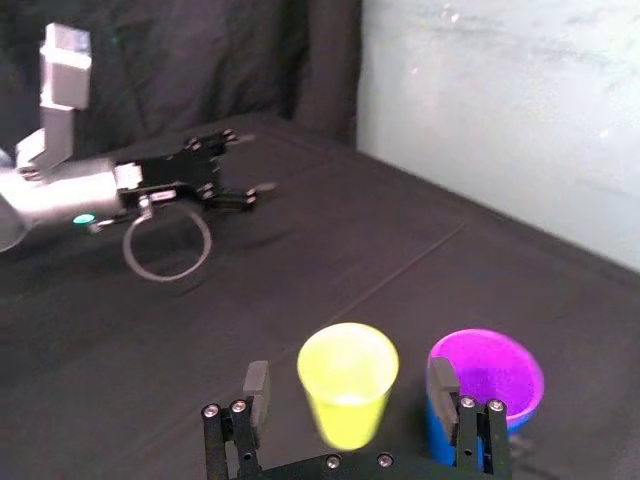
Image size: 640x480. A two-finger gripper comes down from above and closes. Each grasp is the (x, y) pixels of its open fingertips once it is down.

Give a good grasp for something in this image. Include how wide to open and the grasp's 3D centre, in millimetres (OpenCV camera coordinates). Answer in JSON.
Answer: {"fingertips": [[287, 388], [408, 390]], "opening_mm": 87, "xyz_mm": [16, 103, 282]}

